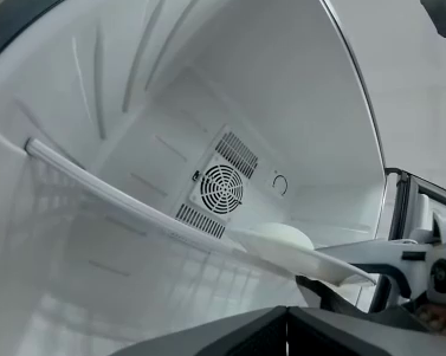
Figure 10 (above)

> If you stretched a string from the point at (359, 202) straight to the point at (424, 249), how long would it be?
227 millimetres
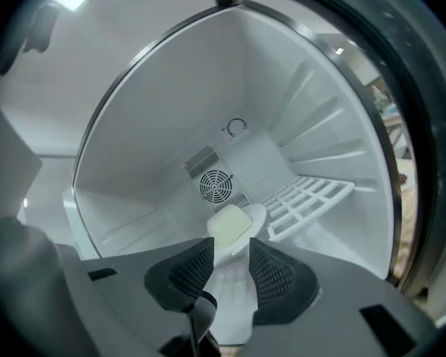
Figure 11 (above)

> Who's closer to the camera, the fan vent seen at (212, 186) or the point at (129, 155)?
The point at (129, 155)
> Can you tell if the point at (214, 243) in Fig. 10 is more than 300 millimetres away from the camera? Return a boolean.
False
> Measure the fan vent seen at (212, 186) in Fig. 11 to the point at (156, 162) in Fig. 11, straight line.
155 millimetres
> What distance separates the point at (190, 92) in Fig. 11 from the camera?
155 millimetres
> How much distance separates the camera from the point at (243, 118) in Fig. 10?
331 millimetres
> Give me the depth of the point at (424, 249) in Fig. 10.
65 millimetres
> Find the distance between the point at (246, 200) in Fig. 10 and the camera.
334 millimetres
